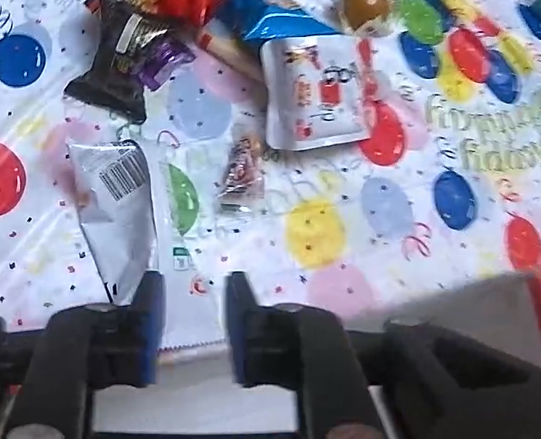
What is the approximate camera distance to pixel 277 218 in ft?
1.131

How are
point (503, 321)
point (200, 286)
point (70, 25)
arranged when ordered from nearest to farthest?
point (503, 321), point (200, 286), point (70, 25)

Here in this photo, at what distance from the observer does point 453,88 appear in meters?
0.426

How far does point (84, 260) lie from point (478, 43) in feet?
1.238

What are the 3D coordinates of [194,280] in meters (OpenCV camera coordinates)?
(-0.044, 0.036, 0.317)

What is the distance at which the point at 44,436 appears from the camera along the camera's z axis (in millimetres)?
61

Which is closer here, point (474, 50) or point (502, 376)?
point (502, 376)

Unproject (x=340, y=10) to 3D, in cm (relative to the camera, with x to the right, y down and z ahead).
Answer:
(5.9, -16.4, 40.5)

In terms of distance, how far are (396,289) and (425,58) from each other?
19.8cm

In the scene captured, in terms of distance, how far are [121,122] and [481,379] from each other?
296 millimetres

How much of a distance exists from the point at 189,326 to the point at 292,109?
0.474 feet

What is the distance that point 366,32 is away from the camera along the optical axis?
0.402 meters

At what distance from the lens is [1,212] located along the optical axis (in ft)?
0.963

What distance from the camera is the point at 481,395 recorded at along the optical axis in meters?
0.072

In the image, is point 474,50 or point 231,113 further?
point 474,50

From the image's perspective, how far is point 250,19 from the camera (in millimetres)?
350

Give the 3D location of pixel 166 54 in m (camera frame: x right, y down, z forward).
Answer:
(-0.069, -0.112, 0.349)

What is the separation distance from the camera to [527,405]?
6.7 centimetres

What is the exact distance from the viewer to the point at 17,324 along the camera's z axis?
0.908 feet

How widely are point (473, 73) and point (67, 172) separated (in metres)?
0.343

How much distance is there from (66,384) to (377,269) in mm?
295

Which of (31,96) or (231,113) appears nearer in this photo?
(31,96)

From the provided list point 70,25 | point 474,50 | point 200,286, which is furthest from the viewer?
point 474,50
